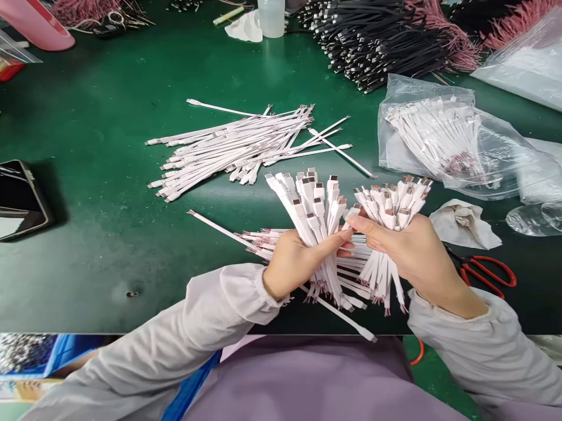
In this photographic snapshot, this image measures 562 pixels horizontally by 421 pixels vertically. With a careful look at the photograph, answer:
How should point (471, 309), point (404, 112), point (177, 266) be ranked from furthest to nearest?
point (404, 112), point (177, 266), point (471, 309)

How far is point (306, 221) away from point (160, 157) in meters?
0.324

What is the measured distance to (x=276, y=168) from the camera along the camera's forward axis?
13.66 inches

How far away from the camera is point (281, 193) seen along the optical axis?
197 millimetres

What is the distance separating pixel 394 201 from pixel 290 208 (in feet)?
0.331

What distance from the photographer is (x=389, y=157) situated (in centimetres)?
34.1

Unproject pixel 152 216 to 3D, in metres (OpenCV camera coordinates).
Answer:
(-0.205, 0.013, 0.312)

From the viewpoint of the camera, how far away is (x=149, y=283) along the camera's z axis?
10.79 inches

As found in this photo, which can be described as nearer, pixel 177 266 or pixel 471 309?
pixel 471 309

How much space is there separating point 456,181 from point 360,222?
248 mm

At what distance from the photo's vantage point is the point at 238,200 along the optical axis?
320 mm

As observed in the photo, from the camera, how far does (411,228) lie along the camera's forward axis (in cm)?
17.6

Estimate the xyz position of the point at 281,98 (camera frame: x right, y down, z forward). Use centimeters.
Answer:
(0.2, -33.1, 41.1)

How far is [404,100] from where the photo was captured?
391mm

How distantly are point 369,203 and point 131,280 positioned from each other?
1.137 feet

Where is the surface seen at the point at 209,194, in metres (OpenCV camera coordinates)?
(-0.120, -0.037, 0.324)

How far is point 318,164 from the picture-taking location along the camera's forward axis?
1.141ft

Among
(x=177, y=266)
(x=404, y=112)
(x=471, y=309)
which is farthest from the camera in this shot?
(x=404, y=112)

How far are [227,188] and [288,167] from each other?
0.123 meters

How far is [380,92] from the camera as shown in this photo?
428mm

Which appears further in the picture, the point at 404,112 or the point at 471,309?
the point at 404,112

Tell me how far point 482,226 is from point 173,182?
1.767 ft
